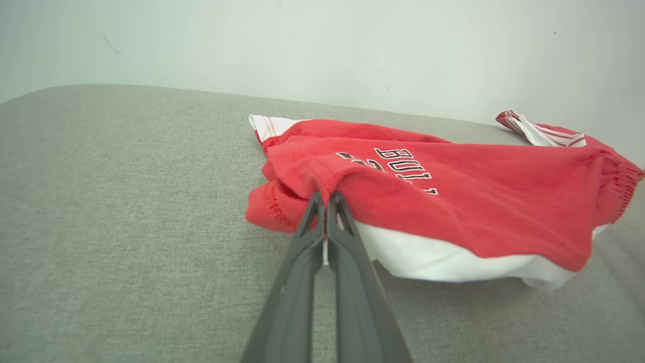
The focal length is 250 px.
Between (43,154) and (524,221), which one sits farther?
(43,154)

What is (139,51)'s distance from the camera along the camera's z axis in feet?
1.447

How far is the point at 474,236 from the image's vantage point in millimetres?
117

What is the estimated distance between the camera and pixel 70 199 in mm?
158

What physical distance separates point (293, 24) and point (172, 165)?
1.253 feet

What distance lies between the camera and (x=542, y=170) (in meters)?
0.178

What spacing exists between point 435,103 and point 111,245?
0.644 m

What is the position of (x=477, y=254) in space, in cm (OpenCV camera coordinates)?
(7.2, 3.6, 11.0)

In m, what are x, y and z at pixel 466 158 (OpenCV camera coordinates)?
(0.108, -0.012, 0.179)

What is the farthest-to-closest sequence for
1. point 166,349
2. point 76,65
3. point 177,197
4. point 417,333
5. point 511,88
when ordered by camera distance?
1. point 511,88
2. point 76,65
3. point 177,197
4. point 417,333
5. point 166,349

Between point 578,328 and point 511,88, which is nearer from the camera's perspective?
point 578,328

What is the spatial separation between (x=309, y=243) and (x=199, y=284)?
9.3 cm

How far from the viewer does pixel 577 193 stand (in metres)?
0.165

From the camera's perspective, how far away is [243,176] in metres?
0.197

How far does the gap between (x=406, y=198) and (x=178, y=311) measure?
0.125 m

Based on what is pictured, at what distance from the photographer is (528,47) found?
54.0 cm

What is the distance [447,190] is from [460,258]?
0.050m

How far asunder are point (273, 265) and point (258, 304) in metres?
0.023

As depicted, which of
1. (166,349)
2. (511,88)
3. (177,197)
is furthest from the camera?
(511,88)

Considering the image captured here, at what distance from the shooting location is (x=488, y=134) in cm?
39.2

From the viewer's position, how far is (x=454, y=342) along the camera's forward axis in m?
0.131

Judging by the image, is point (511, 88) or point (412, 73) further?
point (511, 88)

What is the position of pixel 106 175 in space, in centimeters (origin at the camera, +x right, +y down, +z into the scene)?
(-15.8, 0.1, 17.9)
